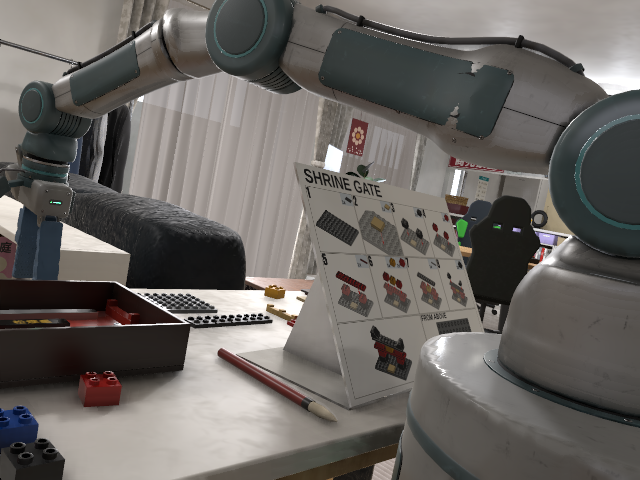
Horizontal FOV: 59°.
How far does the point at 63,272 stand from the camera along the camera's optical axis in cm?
100.0

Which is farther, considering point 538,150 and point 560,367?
point 538,150

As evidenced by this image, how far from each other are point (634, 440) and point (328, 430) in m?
0.291

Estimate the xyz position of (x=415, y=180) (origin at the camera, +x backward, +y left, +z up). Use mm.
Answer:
(-7425, -1266, 789)

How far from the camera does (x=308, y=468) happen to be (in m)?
0.526

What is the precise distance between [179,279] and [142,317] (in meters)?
0.464

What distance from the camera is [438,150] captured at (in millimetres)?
7943

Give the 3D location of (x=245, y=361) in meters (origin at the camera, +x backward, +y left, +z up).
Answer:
(-0.690, 0.092, -0.150)

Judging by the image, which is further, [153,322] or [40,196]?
[40,196]

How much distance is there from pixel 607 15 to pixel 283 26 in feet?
12.000

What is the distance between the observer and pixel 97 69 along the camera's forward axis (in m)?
0.736

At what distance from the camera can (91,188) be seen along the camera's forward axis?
5.978ft

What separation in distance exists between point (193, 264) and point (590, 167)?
919mm

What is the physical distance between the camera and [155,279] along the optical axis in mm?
1158

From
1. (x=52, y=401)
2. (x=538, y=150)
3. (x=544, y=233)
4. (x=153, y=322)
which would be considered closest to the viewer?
(x=538, y=150)

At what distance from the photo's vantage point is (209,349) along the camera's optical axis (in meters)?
0.752

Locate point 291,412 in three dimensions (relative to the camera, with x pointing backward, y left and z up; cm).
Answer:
(-59.3, 3.0, -18.3)

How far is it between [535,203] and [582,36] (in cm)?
513.5

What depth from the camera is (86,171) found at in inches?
120.20

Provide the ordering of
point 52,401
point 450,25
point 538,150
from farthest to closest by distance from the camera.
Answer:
point 450,25 → point 52,401 → point 538,150

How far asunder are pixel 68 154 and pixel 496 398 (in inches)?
27.27

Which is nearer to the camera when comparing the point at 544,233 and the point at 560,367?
the point at 560,367

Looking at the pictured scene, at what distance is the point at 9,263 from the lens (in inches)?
57.03
